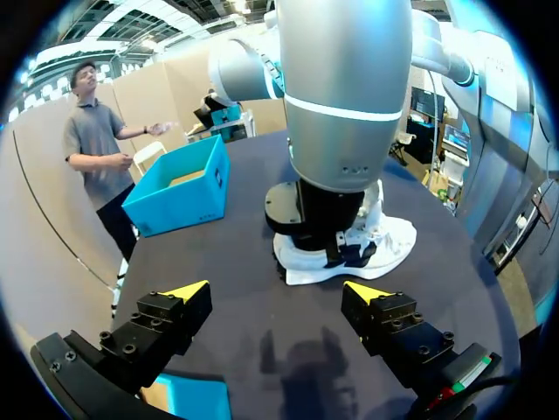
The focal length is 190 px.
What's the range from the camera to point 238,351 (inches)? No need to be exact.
10 in.
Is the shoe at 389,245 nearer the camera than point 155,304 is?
No.
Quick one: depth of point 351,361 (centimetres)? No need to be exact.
20 cm.
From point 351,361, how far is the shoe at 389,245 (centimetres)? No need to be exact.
21 cm.
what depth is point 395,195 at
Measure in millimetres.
456 mm.
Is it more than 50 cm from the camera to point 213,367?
No.
